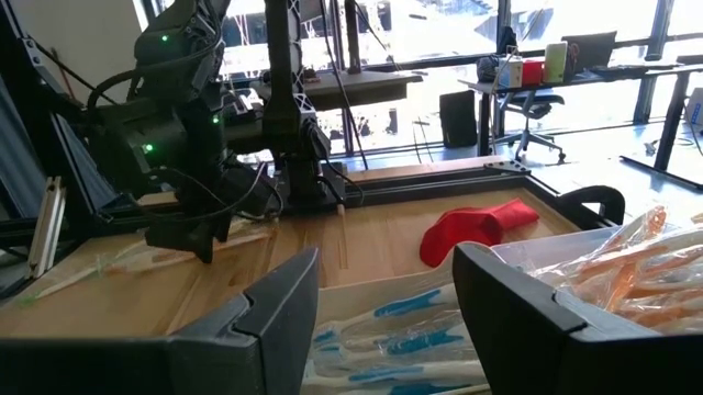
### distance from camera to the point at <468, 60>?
325 centimetres.

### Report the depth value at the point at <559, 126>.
341 centimetres.

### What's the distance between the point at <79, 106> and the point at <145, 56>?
26 centimetres.

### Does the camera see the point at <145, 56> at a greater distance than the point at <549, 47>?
No.

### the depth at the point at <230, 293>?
40 centimetres.

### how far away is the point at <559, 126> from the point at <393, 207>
347 centimetres.

